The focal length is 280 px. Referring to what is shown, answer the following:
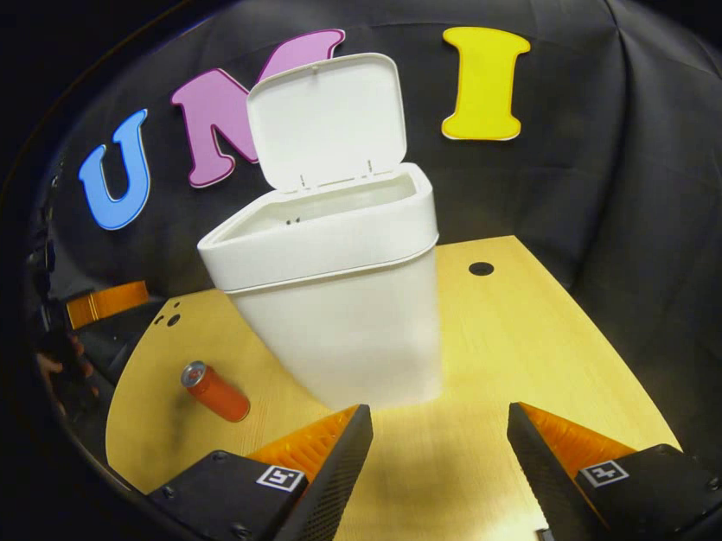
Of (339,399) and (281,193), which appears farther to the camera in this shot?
(281,193)

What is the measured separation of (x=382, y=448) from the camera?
0.28 metres

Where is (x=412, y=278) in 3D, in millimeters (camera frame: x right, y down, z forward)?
(39, 7, 209)

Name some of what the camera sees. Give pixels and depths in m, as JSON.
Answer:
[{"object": "wooden desktop", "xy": [527, 353], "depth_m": 0.339}, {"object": "white garbage bin", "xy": [341, 319], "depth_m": 0.232}, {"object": "red pop can", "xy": [215, 391], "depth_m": 0.322}]

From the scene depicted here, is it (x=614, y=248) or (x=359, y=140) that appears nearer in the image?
(x=359, y=140)

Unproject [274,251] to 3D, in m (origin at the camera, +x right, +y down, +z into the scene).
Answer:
(-0.063, -0.016, 0.195)

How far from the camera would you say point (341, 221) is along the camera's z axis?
18.2 centimetres

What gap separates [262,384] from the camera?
42.3cm

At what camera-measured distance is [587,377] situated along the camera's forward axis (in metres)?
0.26

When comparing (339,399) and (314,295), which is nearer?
(314,295)

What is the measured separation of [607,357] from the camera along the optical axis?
10.57 inches

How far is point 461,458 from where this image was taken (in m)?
0.23

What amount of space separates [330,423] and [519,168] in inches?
23.35

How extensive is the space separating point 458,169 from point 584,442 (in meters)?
0.54

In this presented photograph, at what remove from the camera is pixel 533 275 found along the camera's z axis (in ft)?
1.64

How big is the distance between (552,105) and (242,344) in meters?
0.83

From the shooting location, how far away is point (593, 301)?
21.21 inches

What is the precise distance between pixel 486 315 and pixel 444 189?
29.8cm
